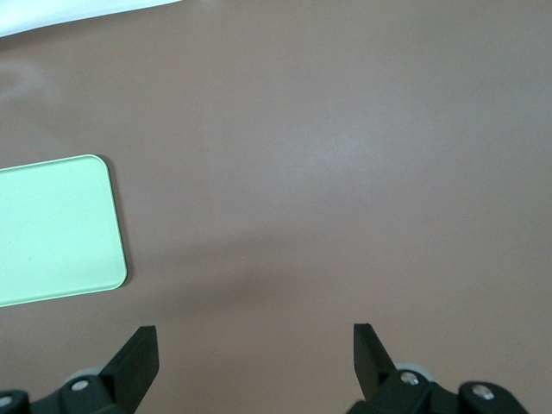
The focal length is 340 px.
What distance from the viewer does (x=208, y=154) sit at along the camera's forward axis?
63.9 cm

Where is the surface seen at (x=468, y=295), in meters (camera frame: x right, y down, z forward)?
(0.370, 0.169, 0.642)

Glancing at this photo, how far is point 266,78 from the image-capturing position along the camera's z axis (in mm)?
628

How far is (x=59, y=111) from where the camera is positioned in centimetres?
64.0

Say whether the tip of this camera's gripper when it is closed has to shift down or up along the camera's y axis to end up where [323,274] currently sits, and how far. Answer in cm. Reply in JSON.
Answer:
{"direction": "down", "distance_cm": 6.9}

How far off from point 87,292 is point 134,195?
0.713 feet

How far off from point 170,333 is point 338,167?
0.464m

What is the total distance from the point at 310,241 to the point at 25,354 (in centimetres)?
62.0

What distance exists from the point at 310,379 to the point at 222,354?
183mm

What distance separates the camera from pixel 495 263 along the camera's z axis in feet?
2.091

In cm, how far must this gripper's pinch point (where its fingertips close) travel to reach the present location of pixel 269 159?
49.7

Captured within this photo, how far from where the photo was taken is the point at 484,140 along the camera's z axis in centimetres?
62.5

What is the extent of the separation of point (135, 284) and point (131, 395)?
58.4 cm

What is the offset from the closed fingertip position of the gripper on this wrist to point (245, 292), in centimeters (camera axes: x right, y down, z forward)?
(-5.3, 10.5, 48.9)

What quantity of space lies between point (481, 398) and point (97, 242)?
0.690 meters

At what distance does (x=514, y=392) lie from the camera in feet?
2.133

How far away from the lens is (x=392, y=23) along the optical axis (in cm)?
61.7

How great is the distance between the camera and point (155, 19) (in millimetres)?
627

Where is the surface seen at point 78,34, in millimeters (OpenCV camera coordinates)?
(-381, -332, 632)

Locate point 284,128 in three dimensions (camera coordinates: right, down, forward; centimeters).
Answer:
(1.1, -15.0, 63.3)

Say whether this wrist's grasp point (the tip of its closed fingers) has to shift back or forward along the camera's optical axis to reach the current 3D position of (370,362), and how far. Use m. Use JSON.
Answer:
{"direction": "back", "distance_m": 0.042}

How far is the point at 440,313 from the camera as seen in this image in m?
0.645
